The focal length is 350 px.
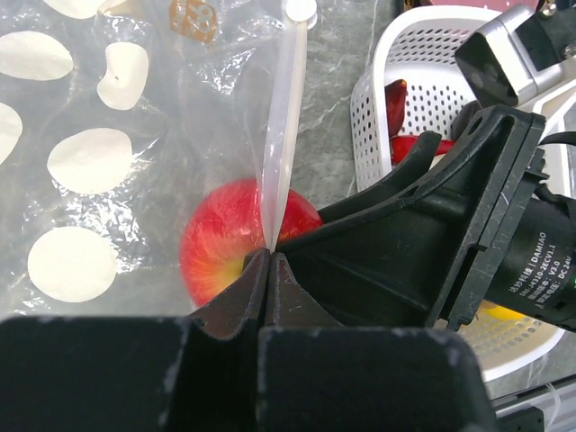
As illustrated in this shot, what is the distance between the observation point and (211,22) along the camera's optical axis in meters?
0.314

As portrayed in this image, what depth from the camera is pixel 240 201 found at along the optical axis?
0.175m

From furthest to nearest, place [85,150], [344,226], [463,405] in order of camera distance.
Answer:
1. [85,150]
2. [344,226]
3. [463,405]

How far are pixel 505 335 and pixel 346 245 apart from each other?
34.6cm

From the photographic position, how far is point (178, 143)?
317 mm

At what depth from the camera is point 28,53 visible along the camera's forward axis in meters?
0.277

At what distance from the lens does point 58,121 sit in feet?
0.942

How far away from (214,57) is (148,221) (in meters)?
0.158

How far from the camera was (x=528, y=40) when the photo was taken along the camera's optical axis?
0.512ft

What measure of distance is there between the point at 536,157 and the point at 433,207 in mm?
41

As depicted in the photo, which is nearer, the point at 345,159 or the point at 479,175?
the point at 479,175

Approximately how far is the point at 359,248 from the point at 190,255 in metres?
0.090

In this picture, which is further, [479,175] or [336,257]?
[336,257]

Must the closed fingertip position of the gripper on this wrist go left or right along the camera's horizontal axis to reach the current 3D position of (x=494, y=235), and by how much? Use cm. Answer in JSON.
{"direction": "right", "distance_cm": 8.0}

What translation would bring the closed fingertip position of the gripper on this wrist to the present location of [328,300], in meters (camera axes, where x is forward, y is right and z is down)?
(0.002, 0.024, 0.017)

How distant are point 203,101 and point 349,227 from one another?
0.227 meters

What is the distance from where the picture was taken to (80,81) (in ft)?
0.954

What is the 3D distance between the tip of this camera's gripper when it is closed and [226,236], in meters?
0.034

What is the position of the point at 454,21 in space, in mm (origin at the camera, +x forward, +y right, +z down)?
(324, 156, -183)

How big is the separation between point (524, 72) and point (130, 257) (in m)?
0.304

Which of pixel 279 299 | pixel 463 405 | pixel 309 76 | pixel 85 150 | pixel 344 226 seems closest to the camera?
pixel 463 405

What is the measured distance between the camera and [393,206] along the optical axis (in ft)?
0.446

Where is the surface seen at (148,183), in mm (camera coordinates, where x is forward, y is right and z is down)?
(309, -122, -31)

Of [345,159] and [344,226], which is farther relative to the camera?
[345,159]

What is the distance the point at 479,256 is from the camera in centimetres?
13.5

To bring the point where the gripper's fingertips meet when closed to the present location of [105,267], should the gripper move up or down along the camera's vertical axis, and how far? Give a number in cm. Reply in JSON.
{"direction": "down", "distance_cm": 2.5}

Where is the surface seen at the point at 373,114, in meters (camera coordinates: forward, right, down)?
(0.318, 0.079, -0.094)
